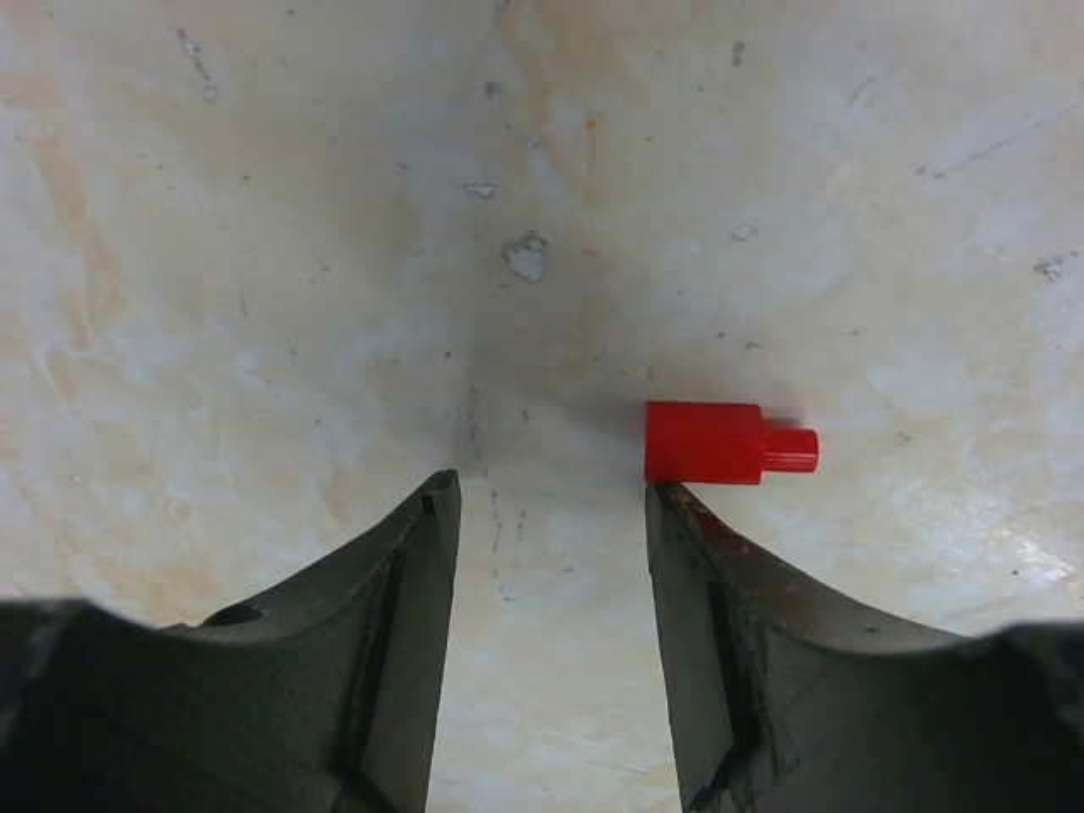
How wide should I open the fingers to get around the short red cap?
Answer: 0.6 inches
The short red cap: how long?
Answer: 1.4 inches
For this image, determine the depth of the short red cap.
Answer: 5.2 inches
